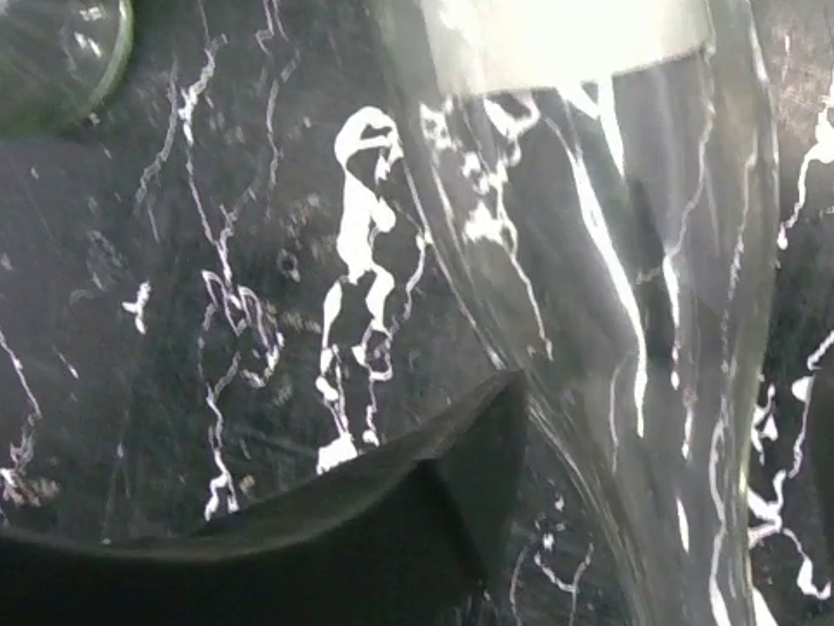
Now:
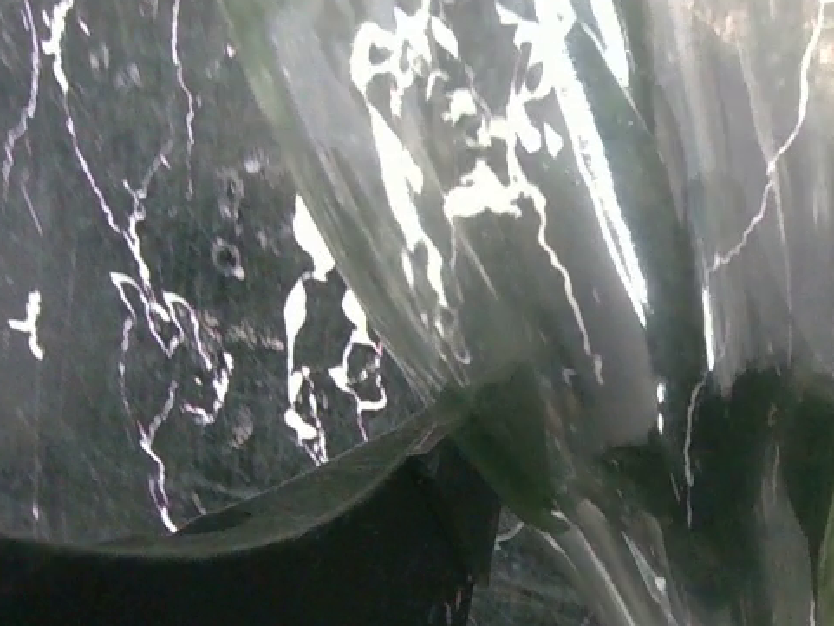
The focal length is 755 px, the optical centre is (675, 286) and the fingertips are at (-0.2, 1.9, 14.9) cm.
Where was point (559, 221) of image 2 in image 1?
[526, 247]
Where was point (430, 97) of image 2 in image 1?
[453, 156]
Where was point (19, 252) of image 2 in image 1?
[139, 253]
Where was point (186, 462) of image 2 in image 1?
[239, 414]
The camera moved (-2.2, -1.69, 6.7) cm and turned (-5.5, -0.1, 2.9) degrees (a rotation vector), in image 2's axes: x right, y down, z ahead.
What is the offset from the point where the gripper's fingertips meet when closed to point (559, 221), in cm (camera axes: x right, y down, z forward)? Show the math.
Same point in image 1: (526, 247)
Lens distortion: small
Corrected for the turn = (526, 247) rotated by (5.5, 0.1, -2.9) degrees = (522, 181)
Shift in y = 181 - 221 = -40 px
Pixels from centre = 181 - 286 = -105 px
Depth = (focal length * move down - pixels from centre * move ahead) / shift = (755 * (-1.69) - (-105) * 6.7) / (-40) = (-1275.95 - (-703.5)) / (-40) = -572.45 / (-40) = 14.3 cm
Right of the camera = (x - centre x) * depth / focal length = (559 - 675) * 14.3 / 755 = -2.2 cm
Down from the camera = (y - centre y) * depth / focal length = (221 - 286) * 14.3 / 755 = -1.2 cm
Offset = (right, down, depth) - fingertips = (-2.2, -1.2, 14.3) - (-0.2, 1.9, 14.9) = (-2.0, -3.1, -0.6) cm
If I closed now, would that point be between the fingertips? no
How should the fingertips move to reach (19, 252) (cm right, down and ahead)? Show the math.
Same point in image 1: (139, 253)
Lens distortion: small
Corrected for the turn = (139, 253) rotated by (5.5, 0.1, -2.9) degrees = (134, 207)
Shift in x = 134 - 19 = 115 px
Pixels from centre = 134 - 675 = -541 px
Depth = (focal length * move right - pixels from centre * move ahead) / shift = (755 * (-2.2) - (-541) * 6.7) / 115 = (-1661 - (-3624.7)) / 115 = 1963.7 / 115 = 17.1 cm
Right of the camera: about -15.1 cm
Down from the camera: about -0.8 cm
Offset = (right, down, depth) - fingertips = (-15.1, -0.8, 17.1) - (-0.2, 1.9, 14.9) = (-14.9, -2.7, 2.2) cm
If I closed now, would that point be between the fingertips? no
